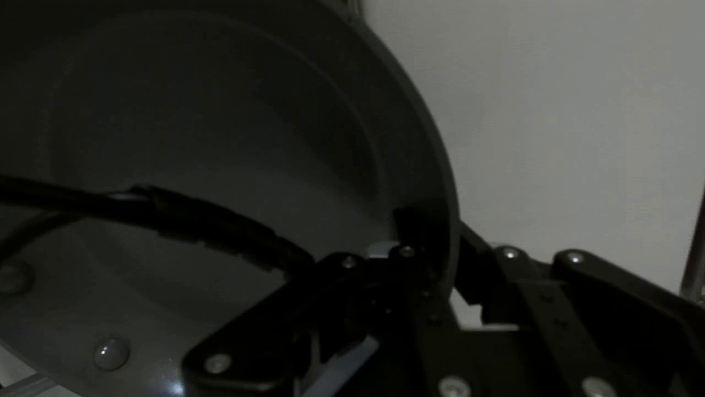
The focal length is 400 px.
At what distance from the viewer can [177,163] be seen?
18.7 centimetres

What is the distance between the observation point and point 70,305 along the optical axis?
7.44 inches

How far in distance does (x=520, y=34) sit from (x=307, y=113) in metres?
0.10

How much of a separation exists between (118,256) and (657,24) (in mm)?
274

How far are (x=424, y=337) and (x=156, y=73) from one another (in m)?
0.16

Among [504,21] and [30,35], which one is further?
[504,21]

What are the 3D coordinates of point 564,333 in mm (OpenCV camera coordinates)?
(43, 27, 83)

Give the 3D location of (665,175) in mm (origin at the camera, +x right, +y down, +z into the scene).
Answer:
(161, -13, 211)

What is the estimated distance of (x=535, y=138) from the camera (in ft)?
0.68

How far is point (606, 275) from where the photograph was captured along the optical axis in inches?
4.51

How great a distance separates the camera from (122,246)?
0.20 metres

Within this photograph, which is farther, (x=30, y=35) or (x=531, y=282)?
(x=30, y=35)

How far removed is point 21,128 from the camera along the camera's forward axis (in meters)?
0.17

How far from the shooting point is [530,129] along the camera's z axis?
0.20 meters

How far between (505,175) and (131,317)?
0.20 m

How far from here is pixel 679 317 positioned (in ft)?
0.32

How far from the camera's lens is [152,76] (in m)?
0.17

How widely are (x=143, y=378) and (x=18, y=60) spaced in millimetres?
145

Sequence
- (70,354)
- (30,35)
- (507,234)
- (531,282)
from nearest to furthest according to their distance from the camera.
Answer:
(531,282) → (30,35) → (70,354) → (507,234)

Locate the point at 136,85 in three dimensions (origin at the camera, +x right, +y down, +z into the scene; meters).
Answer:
(-0.094, -0.050, 0.174)

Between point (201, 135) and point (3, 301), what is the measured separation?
0.367ft

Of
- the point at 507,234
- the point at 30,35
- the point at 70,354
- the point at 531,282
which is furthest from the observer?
the point at 507,234
